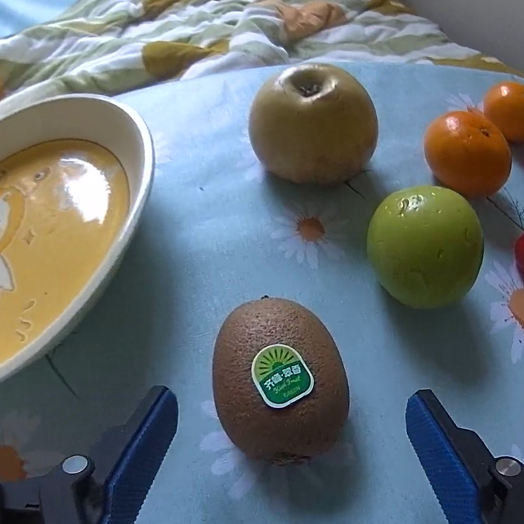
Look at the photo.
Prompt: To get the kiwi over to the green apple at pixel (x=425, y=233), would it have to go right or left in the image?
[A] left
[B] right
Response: B

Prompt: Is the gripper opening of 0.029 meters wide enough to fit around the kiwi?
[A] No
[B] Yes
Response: A

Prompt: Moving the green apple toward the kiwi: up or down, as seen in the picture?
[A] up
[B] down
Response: B

